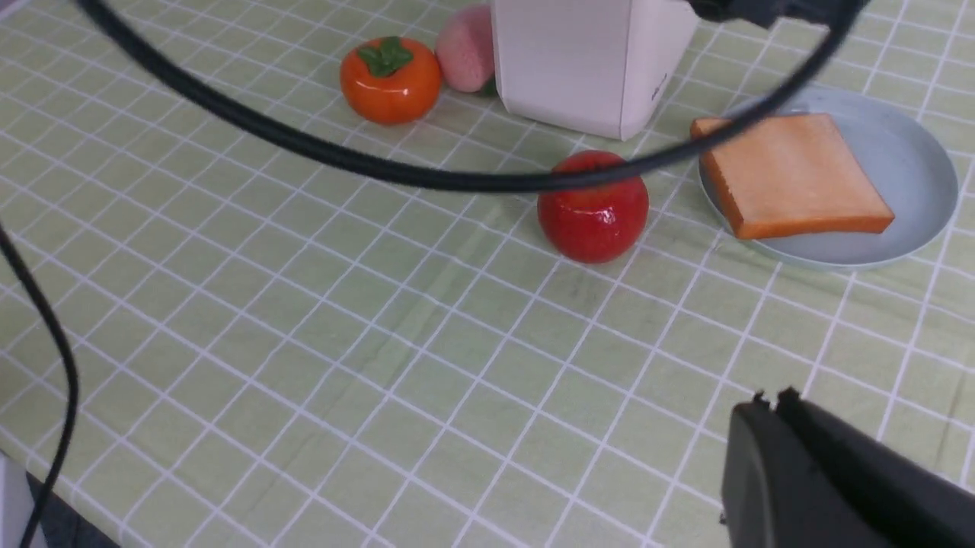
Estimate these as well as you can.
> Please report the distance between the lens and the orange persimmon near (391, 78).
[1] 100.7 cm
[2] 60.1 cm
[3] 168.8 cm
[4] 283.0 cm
2
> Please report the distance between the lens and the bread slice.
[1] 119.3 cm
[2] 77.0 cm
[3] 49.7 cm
3
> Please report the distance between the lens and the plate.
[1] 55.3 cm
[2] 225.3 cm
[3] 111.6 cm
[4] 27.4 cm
1
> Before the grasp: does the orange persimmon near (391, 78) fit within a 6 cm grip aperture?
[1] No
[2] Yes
1
